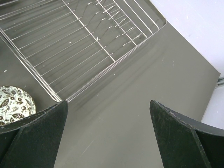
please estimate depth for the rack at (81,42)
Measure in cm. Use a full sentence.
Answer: The camera is separated from the rack at (81,42) by 43.1 centimeters.
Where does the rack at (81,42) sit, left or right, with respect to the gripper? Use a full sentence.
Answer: To bring the tool in line with the rack at (81,42), nudge it left.
